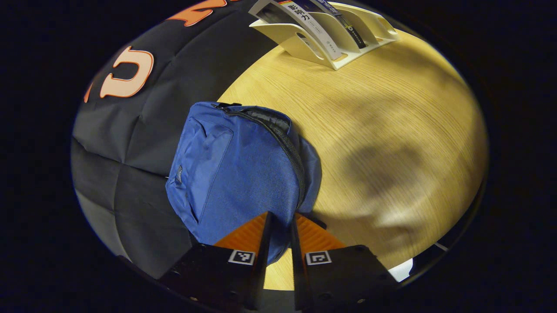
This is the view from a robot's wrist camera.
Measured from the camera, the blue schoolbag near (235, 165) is 18.8 cm away.
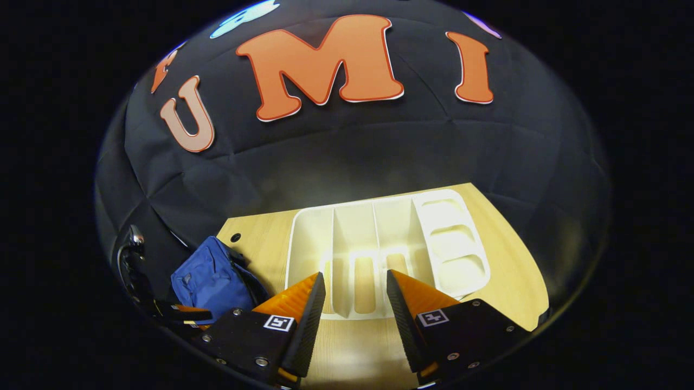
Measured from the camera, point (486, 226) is 37.0 cm away.
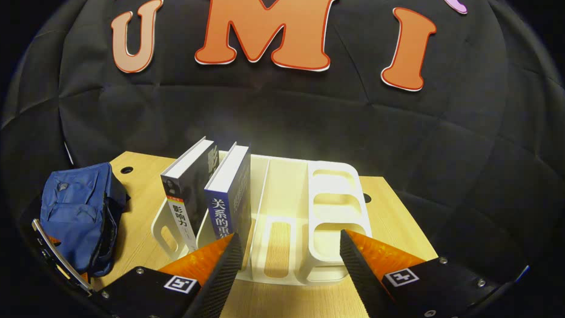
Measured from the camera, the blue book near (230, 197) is 21.8 cm away.
